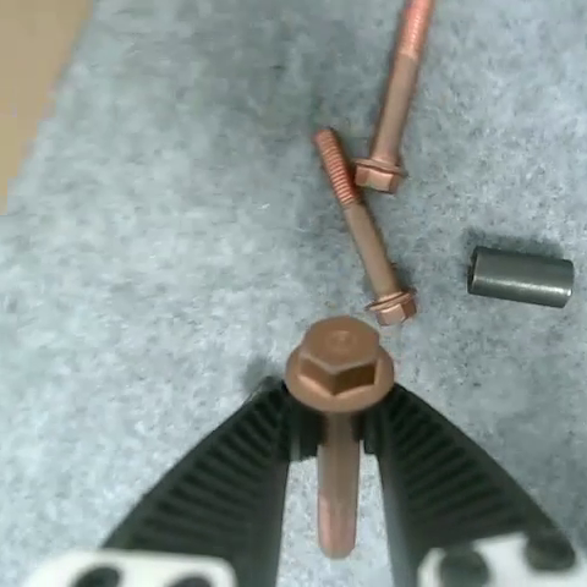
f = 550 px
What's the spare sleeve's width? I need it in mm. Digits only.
16
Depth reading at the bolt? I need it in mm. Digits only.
110
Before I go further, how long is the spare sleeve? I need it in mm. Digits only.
33
